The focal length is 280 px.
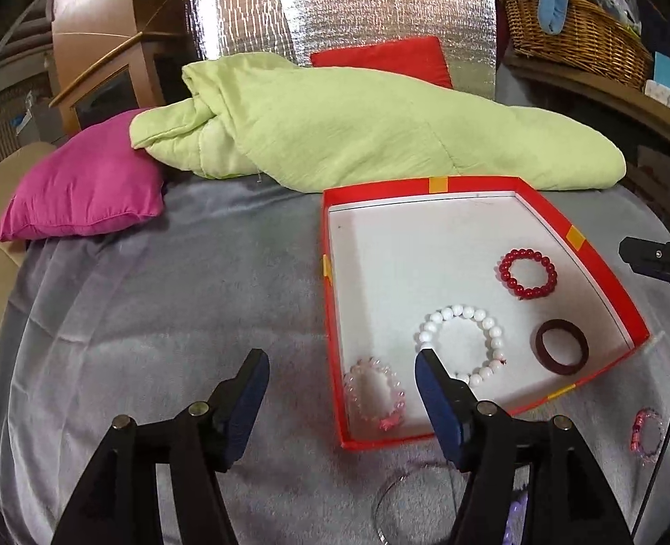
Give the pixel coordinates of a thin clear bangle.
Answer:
(409, 514)

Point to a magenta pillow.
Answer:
[86,188]

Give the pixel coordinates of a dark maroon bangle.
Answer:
(562, 346)

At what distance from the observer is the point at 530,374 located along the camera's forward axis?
0.505 feet

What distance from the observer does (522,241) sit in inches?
9.85

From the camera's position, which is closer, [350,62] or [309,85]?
[309,85]

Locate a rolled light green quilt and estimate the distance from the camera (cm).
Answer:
(363, 124), 31.7 cm

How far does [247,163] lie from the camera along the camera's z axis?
0.348 meters

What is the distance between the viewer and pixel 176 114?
31.9cm

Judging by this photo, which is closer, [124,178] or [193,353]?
[193,353]

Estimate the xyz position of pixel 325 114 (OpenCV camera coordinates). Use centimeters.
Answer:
(-1.3, -19.7, 30.8)

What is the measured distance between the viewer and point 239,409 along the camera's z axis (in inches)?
3.11

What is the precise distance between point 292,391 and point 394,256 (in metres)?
0.152

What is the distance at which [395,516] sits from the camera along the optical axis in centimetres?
11.1

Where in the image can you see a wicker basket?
(577, 33)

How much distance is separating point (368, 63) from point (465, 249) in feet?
2.417

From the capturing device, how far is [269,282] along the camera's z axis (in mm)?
265

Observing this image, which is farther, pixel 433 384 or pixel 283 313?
pixel 283 313

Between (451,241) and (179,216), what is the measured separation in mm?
409

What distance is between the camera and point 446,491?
11.6cm

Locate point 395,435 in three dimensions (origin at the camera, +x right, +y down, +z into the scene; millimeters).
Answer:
(36, 99, 147)

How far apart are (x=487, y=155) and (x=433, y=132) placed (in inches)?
3.37

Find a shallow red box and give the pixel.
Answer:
(603, 271)
